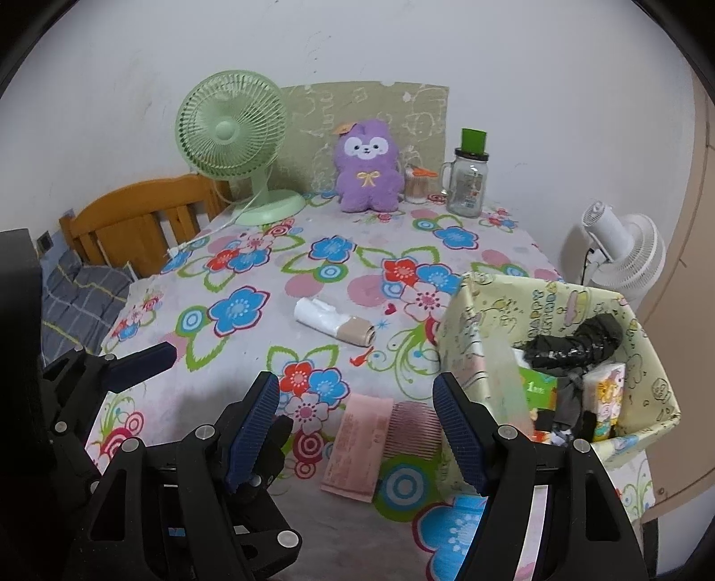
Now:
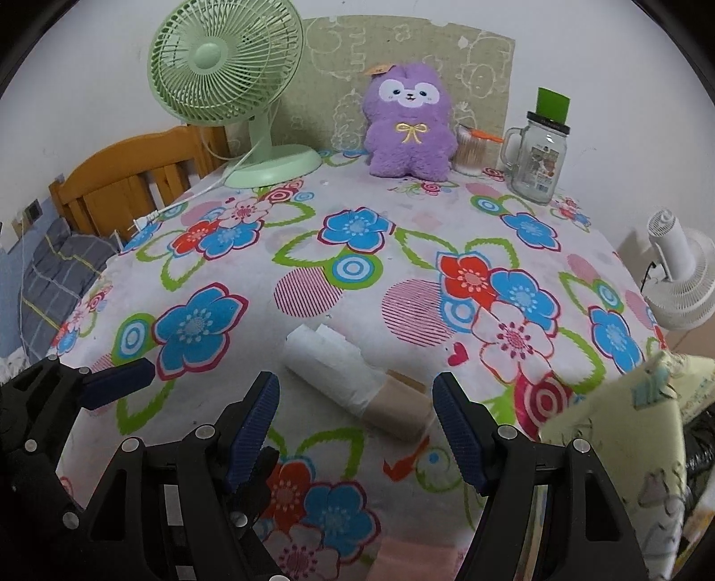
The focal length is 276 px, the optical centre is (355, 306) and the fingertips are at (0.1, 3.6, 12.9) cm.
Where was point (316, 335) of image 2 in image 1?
[312, 303]
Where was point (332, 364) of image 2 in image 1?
[321, 315]
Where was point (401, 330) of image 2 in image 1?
[358, 300]
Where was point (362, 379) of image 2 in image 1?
[336, 318]
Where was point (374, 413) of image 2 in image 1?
[342, 332]
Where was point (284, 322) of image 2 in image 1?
[293, 301]
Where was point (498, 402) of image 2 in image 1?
[414, 331]
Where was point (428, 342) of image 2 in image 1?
[373, 304]
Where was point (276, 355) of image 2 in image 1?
[290, 316]
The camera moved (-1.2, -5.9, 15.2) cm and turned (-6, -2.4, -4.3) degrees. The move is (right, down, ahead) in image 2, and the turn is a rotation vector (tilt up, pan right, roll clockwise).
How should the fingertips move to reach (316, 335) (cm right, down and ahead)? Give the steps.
In image 1: (312, 303)
Lens distortion: small
Corrected for the turn = (312, 303) rotated by (6, 2.4, 4.3) degrees = (325, 271)
Shift in y = 271 − 335 = -64 px
Pixels from centre = 271 − 306 = -35 px
Depth = (focal length × move down − pixels from centre × move ahead) / shift = (276 × (-5.9) − (-35) × 15.2) / (-64) = (-1628.4 − (-532)) / (-64) = -1096.4 / (-64) = 17.1 cm
Right of the camera = (x − centre x) × depth / focal length = (316 − 355) × 17.1 / 276 = -2.4 cm
Down from the camera = (y − centre y) × depth / focal length = (335 − 306) × 17.1 / 276 = 1.8 cm
From the fingertips = (right, down, depth) − fingertips = (-2.4, 1.8, 17.1) − (0.1, 3.6, 12.9) = (-2.5, -1.8, 4.2) cm
Is that point where the fingertips would close? no
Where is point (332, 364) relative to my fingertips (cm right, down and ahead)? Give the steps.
In image 1: (321, 315)
Lens distortion: small
Corrected for the turn = (321, 315) rotated by (6, 2.4, 4.3) degrees = (333, 284)
Shift in y = 284 − 364 = -80 px
Pixels from centre = 284 − 306 = -22 px
Depth = (focal length × move down − pixels from centre × move ahead) / shift = (276 × (-5.9) − (-22) × 15.2) / (-80) = (-1628.4 − (-334.4)) / (-80) = -1294 / (-80) = 16.2 cm
Right of the camera = (x − centre x) × depth / focal length = (332 − 355) × 16.2 / 276 = -1.3 cm
Down from the camera = (y − centre y) × depth / focal length = (364 − 306) × 16.2 / 276 = 3.4 cm
From the fingertips = (right, down, depth) − fingertips = (-1.3, 3.4, 16.2) − (0.1, 3.6, 12.9) = (-1.4, -0.2, 3.3) cm
Is that point where the fingertips would close? no
